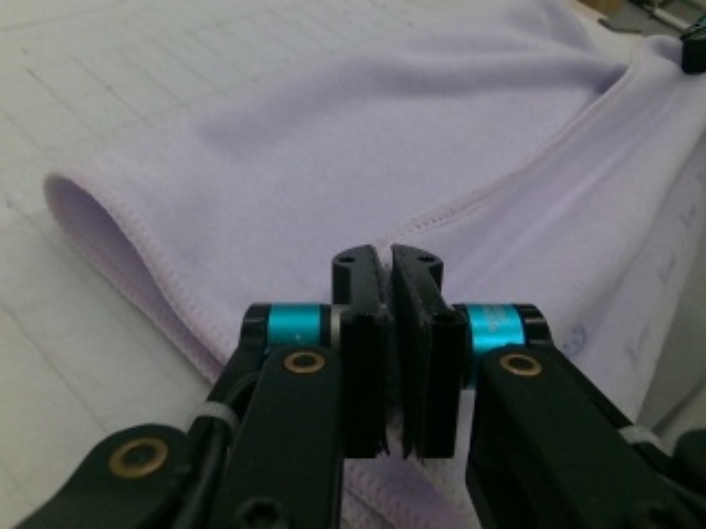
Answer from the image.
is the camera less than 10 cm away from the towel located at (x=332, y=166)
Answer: nope
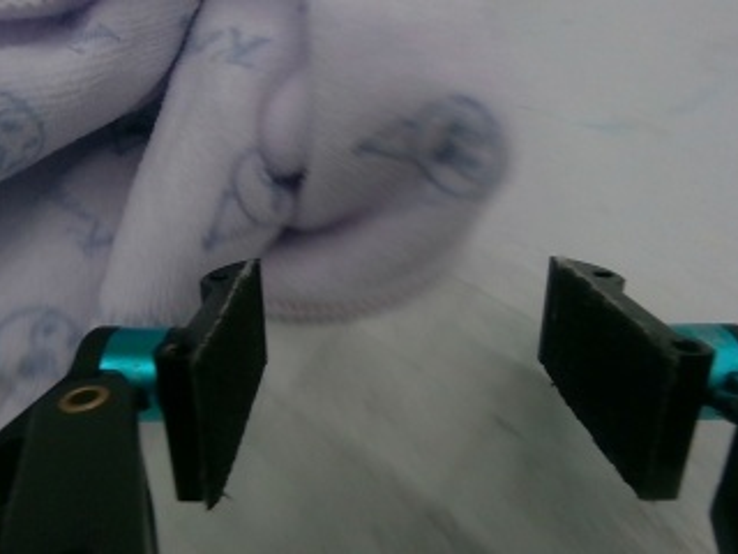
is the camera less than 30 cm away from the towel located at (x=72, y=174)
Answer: yep
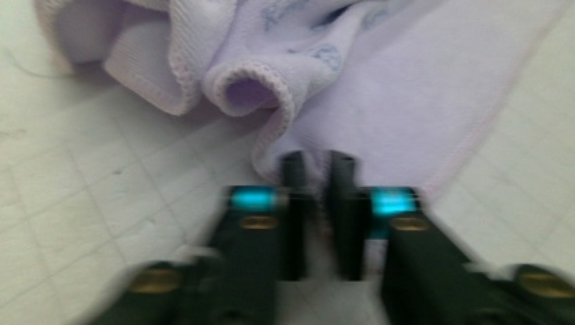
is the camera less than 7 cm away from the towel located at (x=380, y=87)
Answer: nope
